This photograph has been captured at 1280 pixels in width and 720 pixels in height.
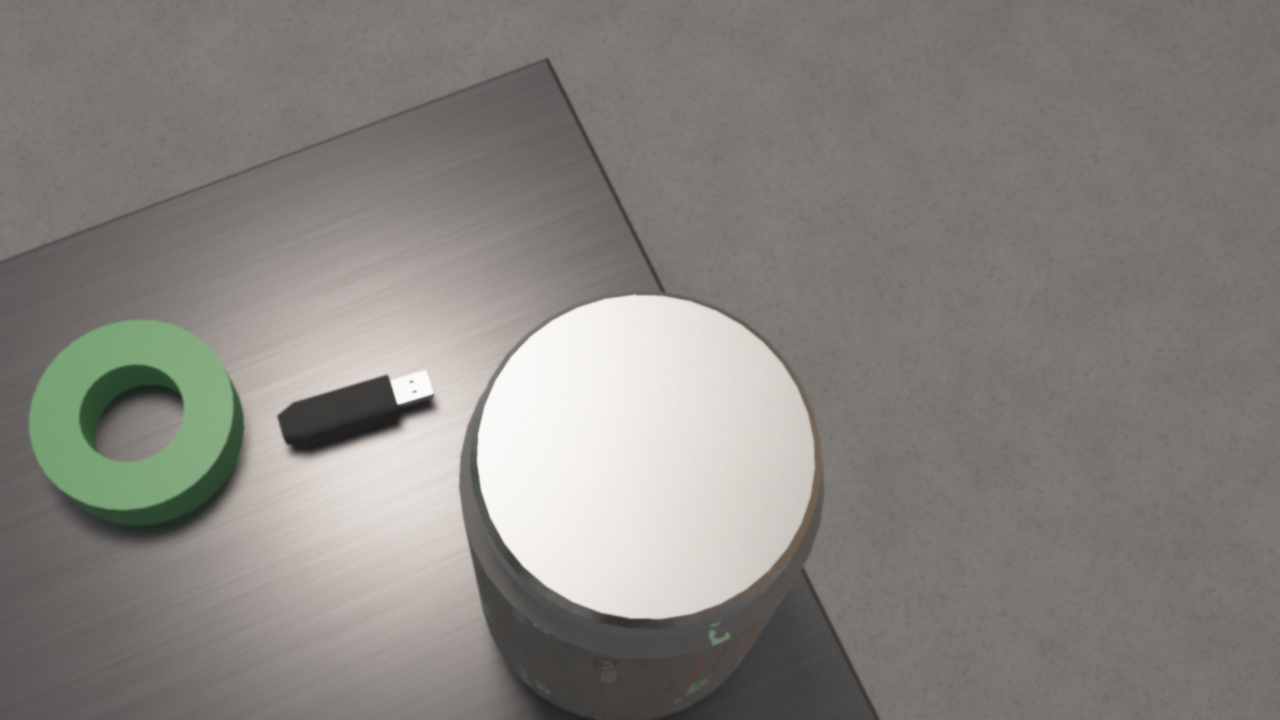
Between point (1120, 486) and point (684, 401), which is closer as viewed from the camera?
point (684, 401)

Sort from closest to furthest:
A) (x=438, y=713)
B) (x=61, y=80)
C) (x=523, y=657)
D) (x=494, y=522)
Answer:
(x=494, y=522) < (x=523, y=657) < (x=438, y=713) < (x=61, y=80)

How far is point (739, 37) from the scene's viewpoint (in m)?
1.461

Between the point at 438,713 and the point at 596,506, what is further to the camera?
the point at 438,713

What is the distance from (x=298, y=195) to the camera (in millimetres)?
537

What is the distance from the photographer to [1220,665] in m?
1.279

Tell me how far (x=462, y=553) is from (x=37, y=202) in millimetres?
1008

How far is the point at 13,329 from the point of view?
515mm

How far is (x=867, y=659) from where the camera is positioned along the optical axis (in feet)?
4.153

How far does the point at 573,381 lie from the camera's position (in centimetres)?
37.1

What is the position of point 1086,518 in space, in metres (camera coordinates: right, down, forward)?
(0.373, 0.133, 1.316)

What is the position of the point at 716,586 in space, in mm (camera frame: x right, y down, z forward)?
(17, 51, 356)

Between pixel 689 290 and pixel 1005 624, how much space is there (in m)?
0.385

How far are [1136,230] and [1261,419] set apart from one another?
198 millimetres

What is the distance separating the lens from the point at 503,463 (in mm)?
363

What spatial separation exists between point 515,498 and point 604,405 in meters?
0.030

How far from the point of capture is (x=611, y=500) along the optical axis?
1.185 ft

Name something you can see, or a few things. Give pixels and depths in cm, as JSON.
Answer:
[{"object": "plug", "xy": [351, 408], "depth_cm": 49.8}]
